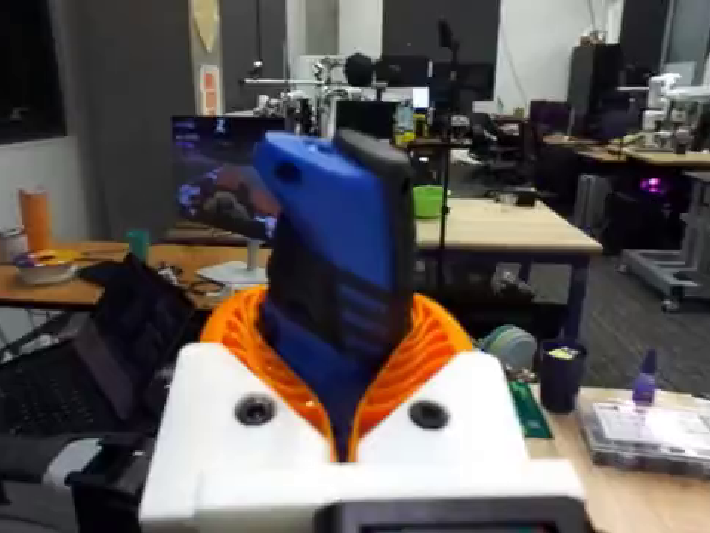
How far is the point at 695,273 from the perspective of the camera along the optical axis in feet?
11.980

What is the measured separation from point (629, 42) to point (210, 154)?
5.774 metres

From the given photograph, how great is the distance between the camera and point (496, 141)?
675.4cm

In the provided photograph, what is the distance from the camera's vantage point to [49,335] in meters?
2.944

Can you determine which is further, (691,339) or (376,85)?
(376,85)

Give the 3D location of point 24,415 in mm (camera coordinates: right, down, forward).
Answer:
(-522, 235, 830)

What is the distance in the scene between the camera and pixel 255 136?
1.647 meters

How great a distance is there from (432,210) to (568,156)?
3548 millimetres

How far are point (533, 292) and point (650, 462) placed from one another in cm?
195.4

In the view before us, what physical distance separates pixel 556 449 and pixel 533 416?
75 mm

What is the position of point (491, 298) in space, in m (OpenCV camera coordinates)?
(0.630, 0.147, 2.550)

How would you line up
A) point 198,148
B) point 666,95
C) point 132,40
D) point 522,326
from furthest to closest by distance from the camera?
point 666,95 > point 132,40 > point 522,326 > point 198,148

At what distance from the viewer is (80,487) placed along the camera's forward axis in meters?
0.426

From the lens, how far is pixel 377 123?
18.227 ft

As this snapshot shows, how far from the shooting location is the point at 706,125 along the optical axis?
12.846ft

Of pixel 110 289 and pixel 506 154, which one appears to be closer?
pixel 110 289

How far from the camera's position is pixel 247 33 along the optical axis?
15.025ft

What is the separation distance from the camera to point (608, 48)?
19.176 ft

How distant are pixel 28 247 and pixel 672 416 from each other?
2.025 metres

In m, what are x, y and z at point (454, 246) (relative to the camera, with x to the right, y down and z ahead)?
(0.417, -0.085, 2.303)

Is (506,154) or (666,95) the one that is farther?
(506,154)

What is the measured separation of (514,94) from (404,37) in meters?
1.476

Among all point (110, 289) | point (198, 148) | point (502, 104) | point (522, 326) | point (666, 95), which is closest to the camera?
point (110, 289)
